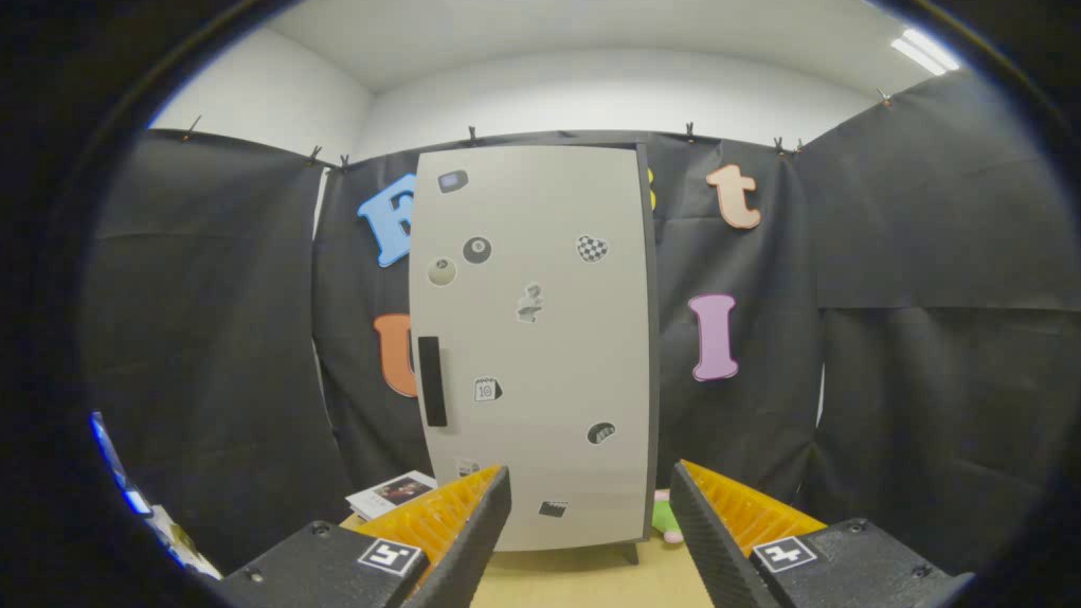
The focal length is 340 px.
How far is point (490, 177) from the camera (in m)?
0.369
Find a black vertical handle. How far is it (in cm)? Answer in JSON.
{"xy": [433, 379], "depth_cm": 35.7}
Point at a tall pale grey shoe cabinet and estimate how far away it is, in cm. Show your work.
Position in the image: (534, 341)
Edges: (409, 348), (657, 341)
Size in pixels = sqrt((657 - 409)^2 + (348 - 341)^2) = 248 px
True size ≈ 29.0 cm
Depth = focal length * true size / size in pixels = 340 * 29.0 / 248 = 39.8 cm
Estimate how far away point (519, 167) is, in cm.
37.3
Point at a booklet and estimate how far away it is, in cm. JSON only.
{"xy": [392, 494], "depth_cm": 68.7}
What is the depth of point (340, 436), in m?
0.946
